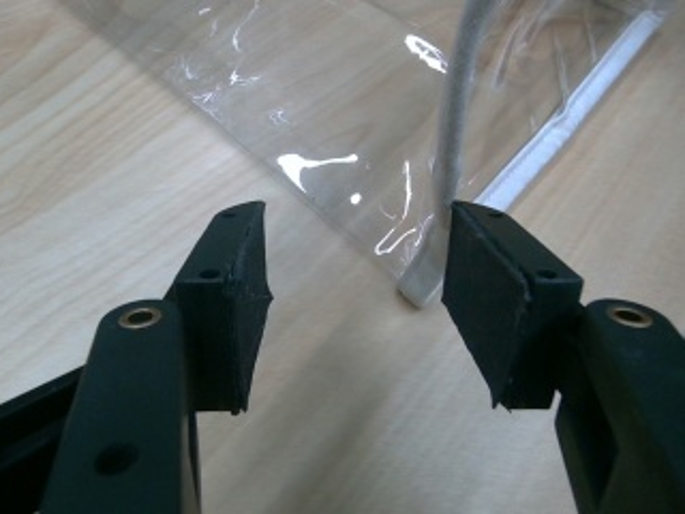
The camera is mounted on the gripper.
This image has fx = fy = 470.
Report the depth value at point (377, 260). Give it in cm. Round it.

15 centimeters

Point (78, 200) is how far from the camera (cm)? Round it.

14 centimeters

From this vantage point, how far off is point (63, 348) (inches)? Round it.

5 inches

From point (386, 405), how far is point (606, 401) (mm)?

70 millimeters

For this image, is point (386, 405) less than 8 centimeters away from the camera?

No

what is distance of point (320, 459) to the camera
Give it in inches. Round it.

5 inches

